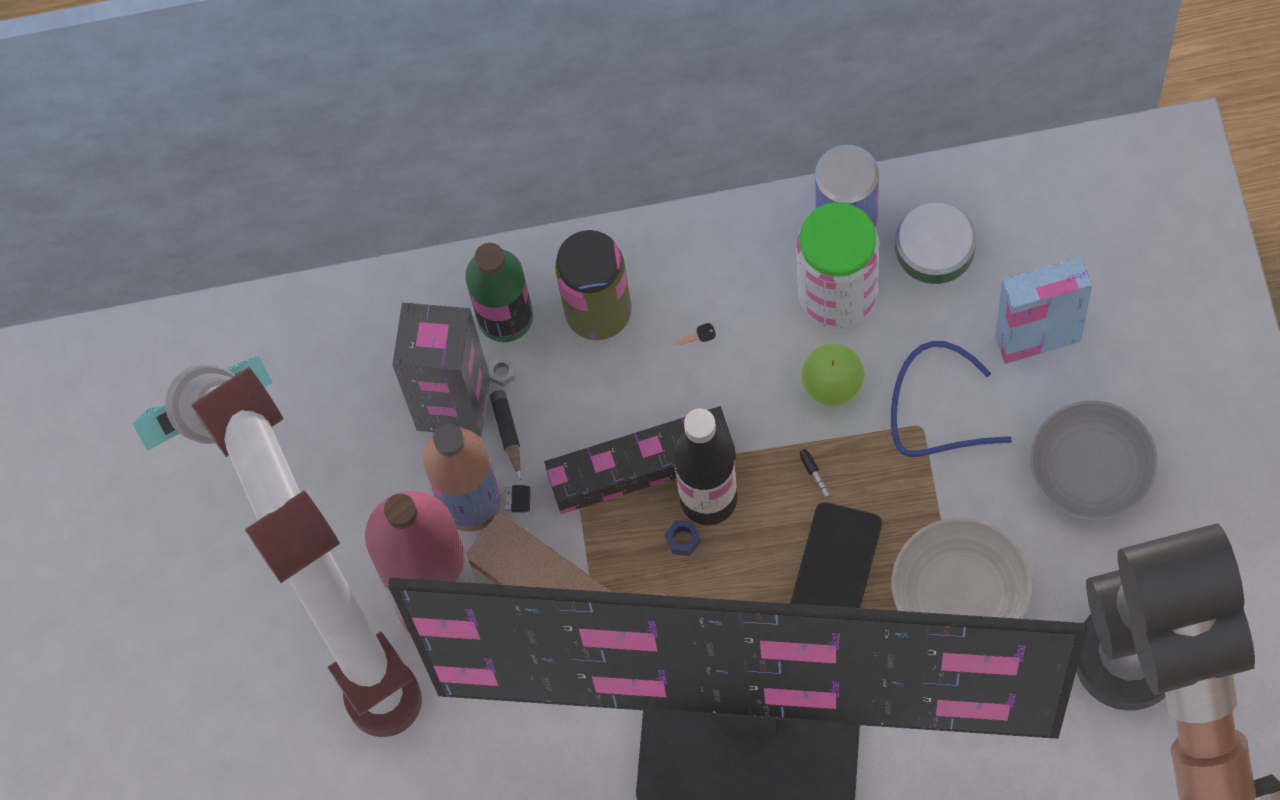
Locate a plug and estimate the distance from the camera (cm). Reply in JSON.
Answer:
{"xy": [518, 498], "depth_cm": 331.4}

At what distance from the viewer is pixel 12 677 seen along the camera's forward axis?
328.7 centimetres

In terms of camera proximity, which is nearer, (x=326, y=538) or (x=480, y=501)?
(x=326, y=538)

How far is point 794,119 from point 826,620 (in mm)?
1057

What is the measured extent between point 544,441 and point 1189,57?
4.103 feet

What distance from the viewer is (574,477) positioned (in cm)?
328.4

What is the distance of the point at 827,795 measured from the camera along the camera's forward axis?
10.446 feet

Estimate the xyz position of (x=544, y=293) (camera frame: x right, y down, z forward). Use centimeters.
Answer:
(-10.2, -11.4, 340.1)

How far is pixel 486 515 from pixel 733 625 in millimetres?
549

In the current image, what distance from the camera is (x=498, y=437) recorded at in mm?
3347

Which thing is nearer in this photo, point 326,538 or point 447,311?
point 326,538

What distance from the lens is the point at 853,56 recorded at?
3557mm

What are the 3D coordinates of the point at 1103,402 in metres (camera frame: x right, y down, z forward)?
(0.480, 0.003, 3.294)

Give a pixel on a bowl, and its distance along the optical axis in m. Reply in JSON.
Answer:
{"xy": [1093, 460], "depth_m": 3.296}

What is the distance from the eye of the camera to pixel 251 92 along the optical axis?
337.7 centimetres

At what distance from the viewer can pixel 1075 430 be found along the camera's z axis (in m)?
3.306

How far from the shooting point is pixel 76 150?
3430 mm

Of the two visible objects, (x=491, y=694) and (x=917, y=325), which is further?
(x=917, y=325)

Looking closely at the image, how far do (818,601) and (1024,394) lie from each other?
1.031 ft
